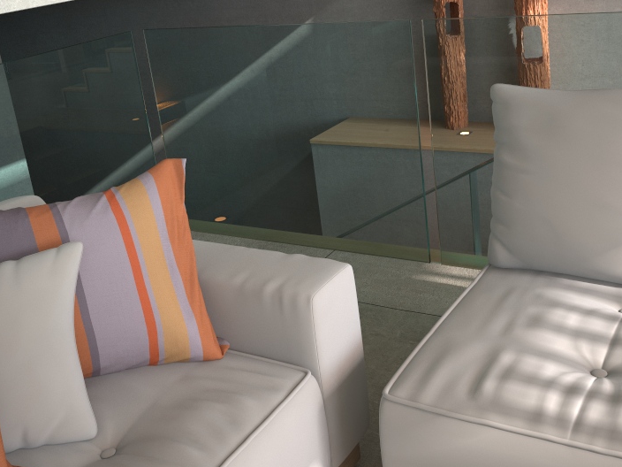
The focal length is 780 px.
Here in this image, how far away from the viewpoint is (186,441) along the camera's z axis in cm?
162

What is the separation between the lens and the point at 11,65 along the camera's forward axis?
9.84 feet

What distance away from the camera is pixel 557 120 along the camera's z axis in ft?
6.44

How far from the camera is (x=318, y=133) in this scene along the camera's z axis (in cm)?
320

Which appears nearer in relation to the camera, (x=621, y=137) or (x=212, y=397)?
(x=212, y=397)

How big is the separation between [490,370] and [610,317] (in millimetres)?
388

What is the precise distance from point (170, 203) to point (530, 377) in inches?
35.6

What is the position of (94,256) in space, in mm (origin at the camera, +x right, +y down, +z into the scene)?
(-485, 50, 1778)

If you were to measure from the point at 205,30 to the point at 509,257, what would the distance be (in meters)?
1.80

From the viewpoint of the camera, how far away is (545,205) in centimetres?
200

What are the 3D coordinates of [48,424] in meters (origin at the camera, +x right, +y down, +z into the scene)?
(-0.53, 0.38, 1.65)

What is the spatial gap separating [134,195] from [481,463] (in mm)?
957

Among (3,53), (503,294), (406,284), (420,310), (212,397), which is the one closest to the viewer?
(212,397)

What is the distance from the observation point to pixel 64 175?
3.28 meters

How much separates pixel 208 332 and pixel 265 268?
0.20m

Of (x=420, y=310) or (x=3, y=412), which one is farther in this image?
(x=420, y=310)

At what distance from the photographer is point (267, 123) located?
131 inches

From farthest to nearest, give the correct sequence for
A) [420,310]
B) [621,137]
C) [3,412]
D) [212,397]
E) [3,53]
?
1. [3,53]
2. [420,310]
3. [621,137]
4. [212,397]
5. [3,412]

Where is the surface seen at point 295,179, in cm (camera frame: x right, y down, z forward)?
(-7, -23, 336)

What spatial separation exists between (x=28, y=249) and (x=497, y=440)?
42.0 inches

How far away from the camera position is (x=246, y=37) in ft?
10.5

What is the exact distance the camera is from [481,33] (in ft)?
8.74

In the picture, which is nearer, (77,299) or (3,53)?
(77,299)
